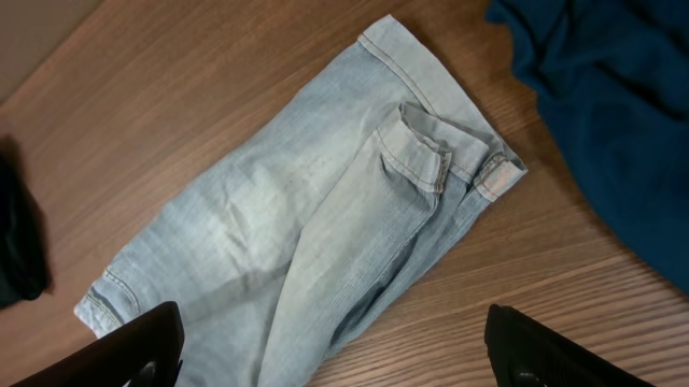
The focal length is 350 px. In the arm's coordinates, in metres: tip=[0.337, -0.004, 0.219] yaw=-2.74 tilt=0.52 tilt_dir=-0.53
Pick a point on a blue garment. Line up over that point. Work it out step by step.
Blue garment: at (601, 59)
Going straight down, the gripper lands at: (424, 230)
Error right in the picture: about 0.114 m
Error up in the picture: about 0.119 m
Picture right, in the arm's axes = (cos(yaw), sin(yaw)) = (cos(-2.74), sin(-2.74)) = (-0.920, -0.391)
Picture up, in the arm's axes = (-sin(yaw), cos(yaw)) = (0.391, -0.920)
Move = error right * picture right + error up * picture up = 0.114 * (-0.920, -0.391) + 0.119 * (0.391, -0.920) = (-0.058, -0.154) m
New position = tip + move = (0.337, -0.004) + (-0.058, -0.154) = (0.279, -0.158) m
Distance to move = sqrt((-0.058)^2 + (-0.154)^2) = 0.165 m
Lined up already (within 0.02 m)? 0.165 >= 0.02, so no
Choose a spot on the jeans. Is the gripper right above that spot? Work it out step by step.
Jeans: at (248, 272)
Going straight down, the gripper lands at: (424, 230)
Error right in the picture: about -0.180 m
Error up in the picture: about -0.054 m
Picture right, in the arm's axes = (cos(yaw), sin(yaw)) = (cos(-2.74), sin(-2.74)) = (-0.920, -0.391)
Picture up, in the arm's axes = (-sin(yaw), cos(yaw)) = (0.391, -0.920)
Move = error right * picture right + error up * picture up = -0.180 * (-0.920, -0.391) + (-0.054) * (0.391, -0.920) = (0.144, 0.120) m
New position = tip + move = (0.337, -0.004) + (0.144, 0.120) = (0.481, 0.116) m
Distance to move = sqrt(0.144^2 + 0.120^2) = 0.187 m
Lined up (within 0.02 m)? 0.187 >= 0.02, so no
